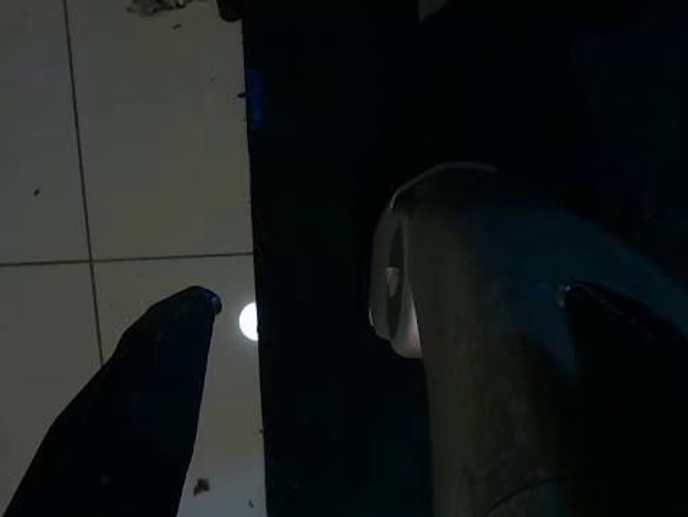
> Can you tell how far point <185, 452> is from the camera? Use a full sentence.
The camera is separated from point <185, 452> by 96 mm.
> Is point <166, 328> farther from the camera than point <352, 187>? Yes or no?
no
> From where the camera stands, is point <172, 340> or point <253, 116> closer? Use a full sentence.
From the camera's viewpoint, the closer of point <172, 340> and point <253, 116> is point <172, 340>.
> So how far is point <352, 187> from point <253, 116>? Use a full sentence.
Taking depth into account, point <352, 187> and point <253, 116> are 123 mm apart.
